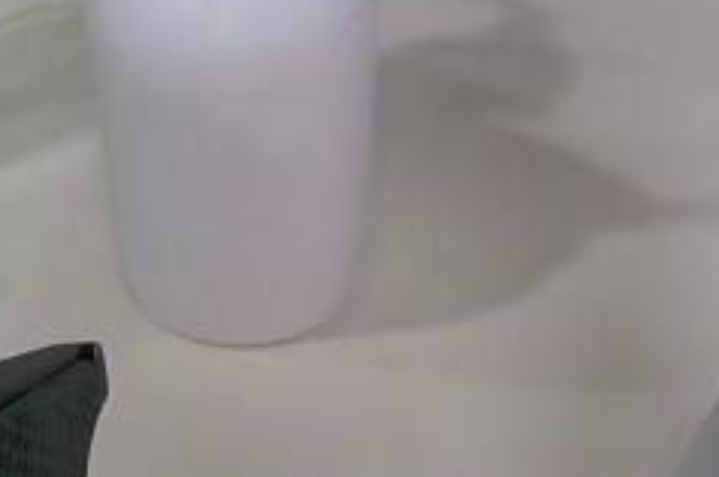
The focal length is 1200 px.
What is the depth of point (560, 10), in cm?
48.8
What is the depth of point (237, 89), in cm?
29.1
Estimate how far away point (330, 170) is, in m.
0.317
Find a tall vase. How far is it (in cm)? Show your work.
Position in the image: (234, 4)
Edges: (97, 80), (375, 68)
Apparent size = sqrt((375 - 97)^2 + (80 - 68)^2) = 278 px
True size ≈ 7.1 cm
Distance from the camera = focal length * true size / apparent size = 1200 * 7.1 / 278 = 30.6 cm
